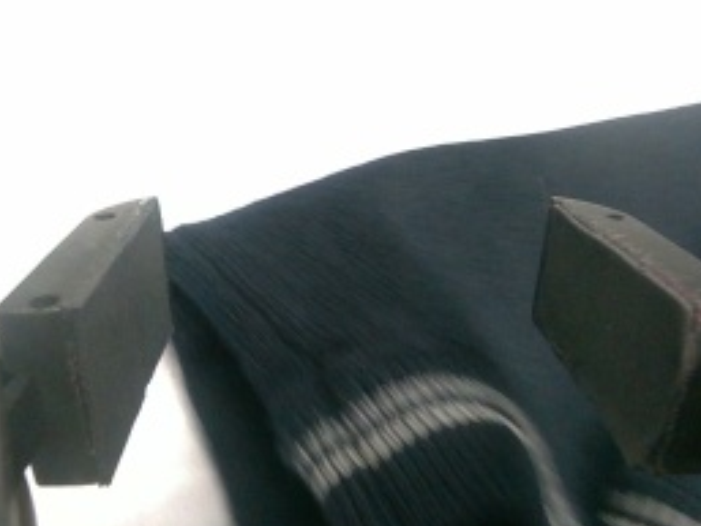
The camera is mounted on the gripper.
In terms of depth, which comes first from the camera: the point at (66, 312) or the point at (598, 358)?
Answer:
the point at (66, 312)
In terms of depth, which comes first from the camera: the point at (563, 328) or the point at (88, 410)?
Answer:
the point at (88, 410)
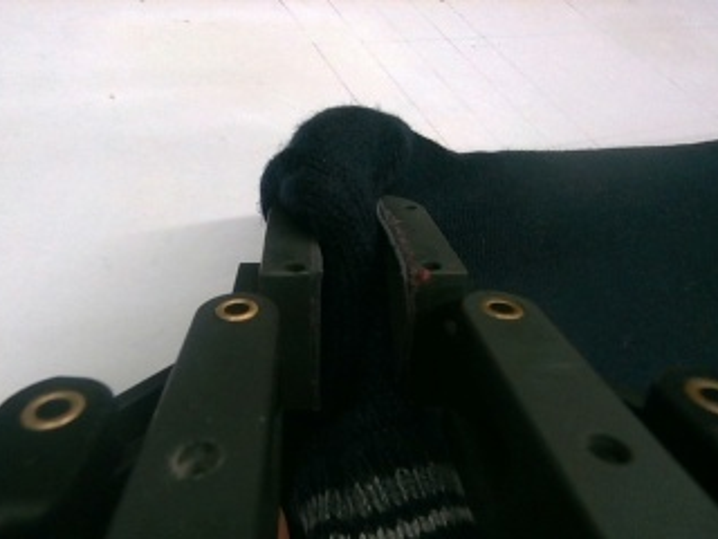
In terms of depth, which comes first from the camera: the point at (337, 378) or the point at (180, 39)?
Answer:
the point at (337, 378)
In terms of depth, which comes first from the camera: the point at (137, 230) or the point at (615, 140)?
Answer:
the point at (137, 230)
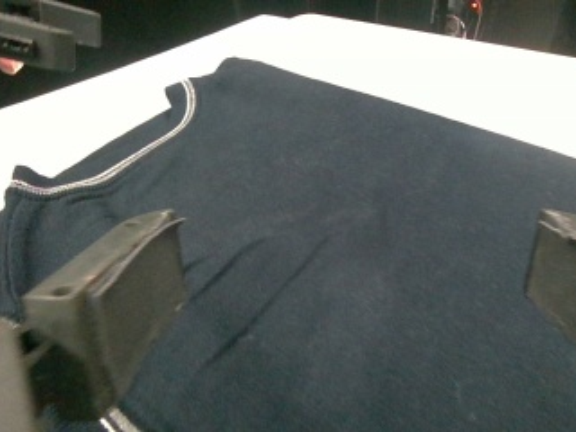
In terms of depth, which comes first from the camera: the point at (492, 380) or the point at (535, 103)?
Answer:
the point at (492, 380)
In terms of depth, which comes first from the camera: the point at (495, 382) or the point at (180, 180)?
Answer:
the point at (495, 382)
